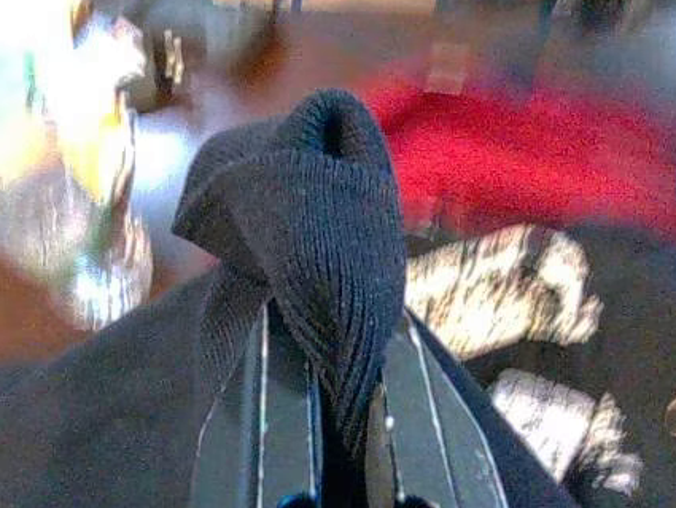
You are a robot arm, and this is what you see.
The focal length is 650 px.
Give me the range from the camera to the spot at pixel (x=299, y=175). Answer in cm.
It's roughly 9.0 cm from the lens.

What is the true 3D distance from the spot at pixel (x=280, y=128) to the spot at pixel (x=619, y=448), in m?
It comes to 0.178 m.

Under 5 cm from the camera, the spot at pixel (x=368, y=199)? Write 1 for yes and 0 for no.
0

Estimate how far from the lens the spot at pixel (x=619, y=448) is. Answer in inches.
Depth: 8.8 in.

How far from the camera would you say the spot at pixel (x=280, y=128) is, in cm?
Its depth is about 10.3 cm.

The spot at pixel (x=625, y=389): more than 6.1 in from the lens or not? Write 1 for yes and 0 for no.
1

